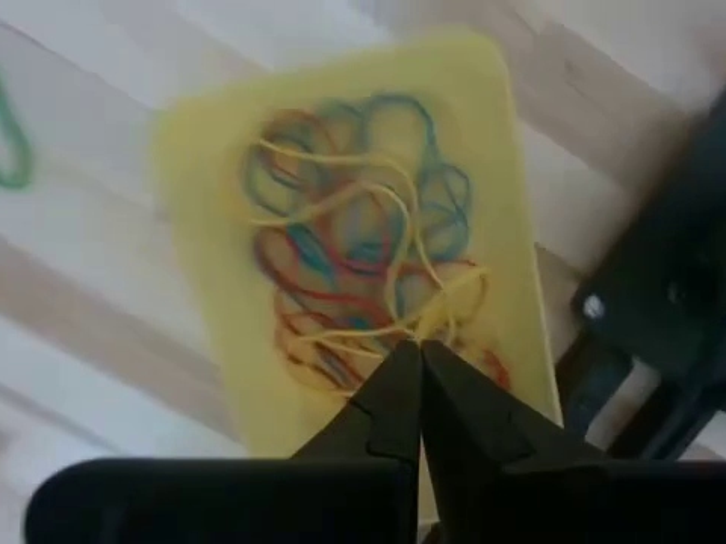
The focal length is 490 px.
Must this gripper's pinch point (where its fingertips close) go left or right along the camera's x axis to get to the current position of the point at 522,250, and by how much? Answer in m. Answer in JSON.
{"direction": "right", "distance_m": 0.068}

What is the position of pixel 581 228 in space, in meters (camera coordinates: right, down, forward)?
(0.109, -0.021, 0.244)

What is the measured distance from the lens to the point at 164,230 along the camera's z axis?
24.7 cm

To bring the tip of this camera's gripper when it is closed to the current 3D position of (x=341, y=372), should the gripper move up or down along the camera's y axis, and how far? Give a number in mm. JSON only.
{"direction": "down", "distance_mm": 34}

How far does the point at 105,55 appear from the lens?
22.8 centimetres

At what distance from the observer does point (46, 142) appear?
238mm

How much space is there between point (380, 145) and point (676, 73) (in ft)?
0.468

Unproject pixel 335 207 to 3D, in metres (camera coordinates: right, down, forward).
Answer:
(-0.014, -0.031, 0.243)

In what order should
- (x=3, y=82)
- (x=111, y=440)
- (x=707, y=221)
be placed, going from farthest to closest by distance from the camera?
(x=111, y=440), (x=3, y=82), (x=707, y=221)

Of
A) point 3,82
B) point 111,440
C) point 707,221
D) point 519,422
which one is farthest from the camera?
point 111,440

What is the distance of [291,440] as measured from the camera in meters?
0.274

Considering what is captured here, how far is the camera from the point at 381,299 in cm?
25.1

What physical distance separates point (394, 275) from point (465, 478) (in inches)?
7.08

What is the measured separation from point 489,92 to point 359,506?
0.226 meters

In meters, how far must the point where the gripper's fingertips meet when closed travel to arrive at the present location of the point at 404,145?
0.150

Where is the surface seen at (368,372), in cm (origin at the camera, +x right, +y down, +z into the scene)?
(0.3, 5.3, 25.9)

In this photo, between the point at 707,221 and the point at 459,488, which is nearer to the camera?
the point at 459,488

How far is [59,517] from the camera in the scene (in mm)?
37

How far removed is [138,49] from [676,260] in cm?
26.2

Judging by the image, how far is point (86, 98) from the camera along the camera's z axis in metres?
0.233

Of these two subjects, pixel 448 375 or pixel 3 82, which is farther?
pixel 3 82

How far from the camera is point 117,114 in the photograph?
0.769 ft

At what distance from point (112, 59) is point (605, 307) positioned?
256 mm

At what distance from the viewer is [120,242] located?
24.9cm

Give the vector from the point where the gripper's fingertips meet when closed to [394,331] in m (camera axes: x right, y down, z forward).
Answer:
(0.003, 0.012, 0.145)

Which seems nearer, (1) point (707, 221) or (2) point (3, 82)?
(1) point (707, 221)
